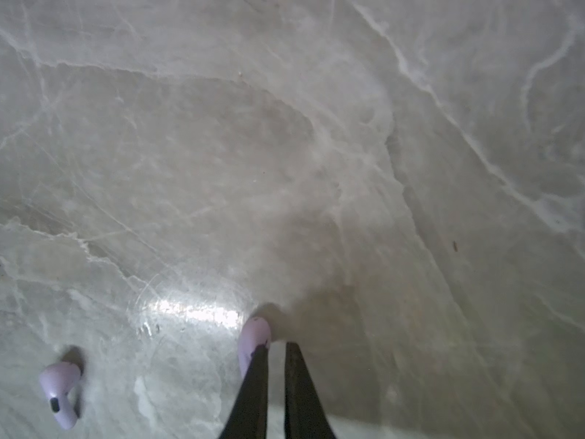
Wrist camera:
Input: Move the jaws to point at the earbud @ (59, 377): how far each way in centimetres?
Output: left 10.0 / down 2.5
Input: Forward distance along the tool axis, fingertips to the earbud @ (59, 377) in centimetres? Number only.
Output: 0.8
